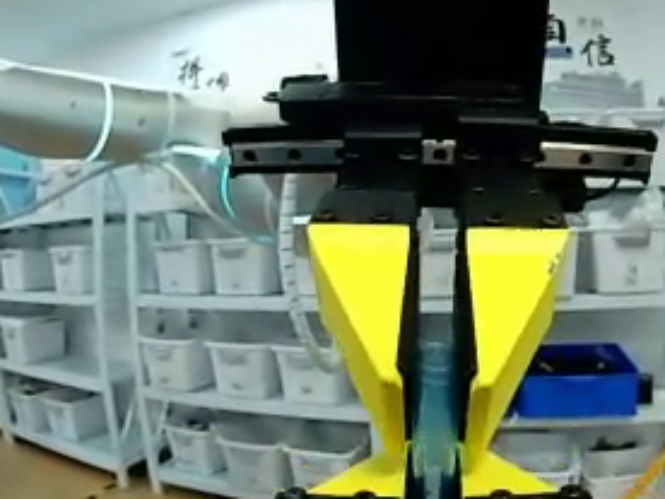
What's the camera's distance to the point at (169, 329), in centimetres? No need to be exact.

271

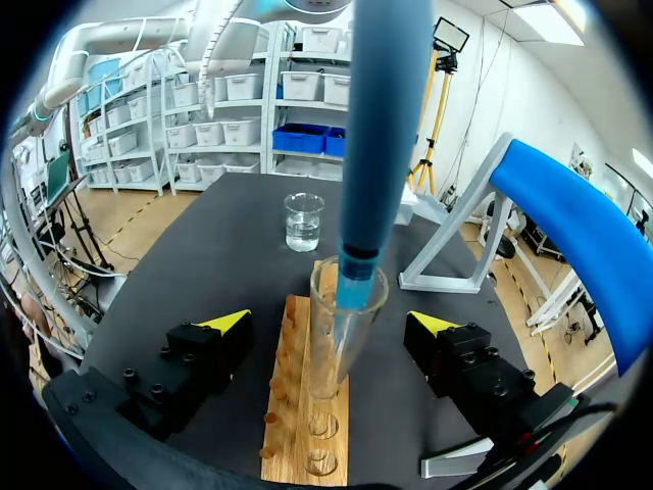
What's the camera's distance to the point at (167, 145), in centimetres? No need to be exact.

160

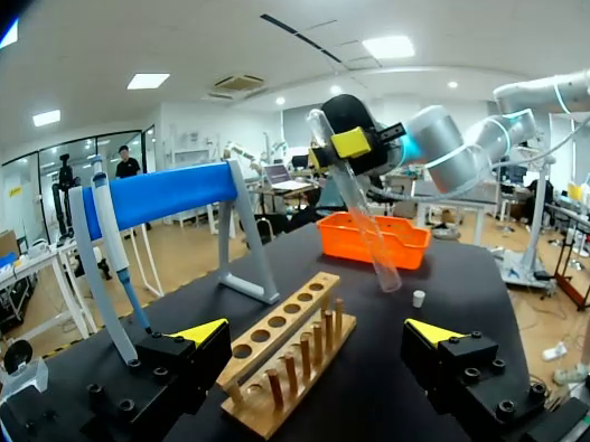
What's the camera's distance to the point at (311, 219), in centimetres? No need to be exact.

207

